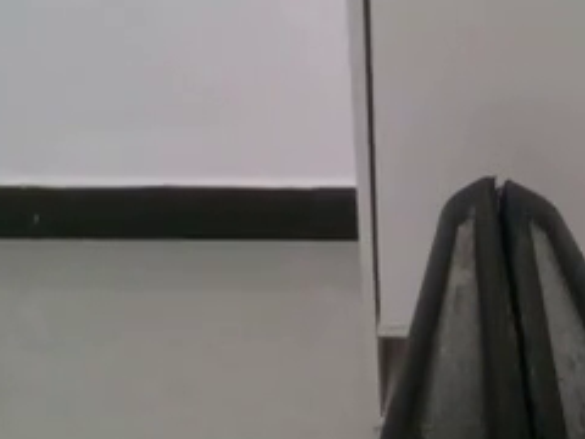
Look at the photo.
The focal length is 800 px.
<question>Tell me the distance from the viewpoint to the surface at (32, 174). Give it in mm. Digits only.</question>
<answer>769</answer>
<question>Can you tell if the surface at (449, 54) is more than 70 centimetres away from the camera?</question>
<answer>no</answer>
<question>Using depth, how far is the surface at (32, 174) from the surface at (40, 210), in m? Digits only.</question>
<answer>0.035</answer>
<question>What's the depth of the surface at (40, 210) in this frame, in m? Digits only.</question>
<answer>0.781</answer>
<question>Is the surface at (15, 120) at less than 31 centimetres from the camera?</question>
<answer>no</answer>
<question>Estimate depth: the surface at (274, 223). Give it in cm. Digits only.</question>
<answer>76.4</answer>
